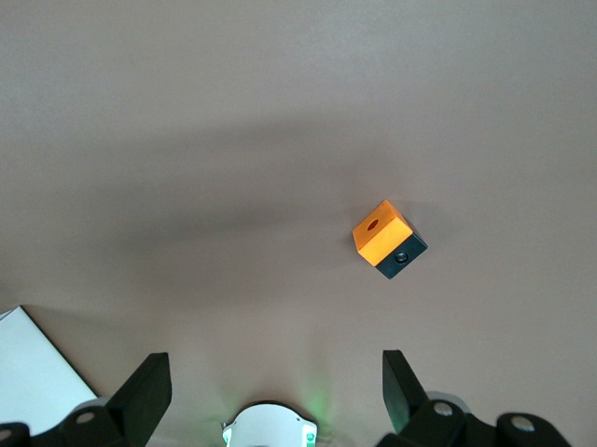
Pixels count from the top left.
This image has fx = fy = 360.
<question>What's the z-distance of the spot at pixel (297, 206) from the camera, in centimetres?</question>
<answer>55 centimetres</answer>
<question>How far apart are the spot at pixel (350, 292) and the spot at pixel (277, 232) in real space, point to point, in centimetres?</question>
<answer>16 centimetres</answer>
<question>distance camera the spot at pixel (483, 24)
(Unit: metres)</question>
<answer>0.45 metres</answer>
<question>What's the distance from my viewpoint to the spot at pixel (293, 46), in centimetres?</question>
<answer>46 centimetres</answer>
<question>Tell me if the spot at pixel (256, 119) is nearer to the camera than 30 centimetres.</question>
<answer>no</answer>
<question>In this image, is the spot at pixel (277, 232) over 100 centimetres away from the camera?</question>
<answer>no</answer>
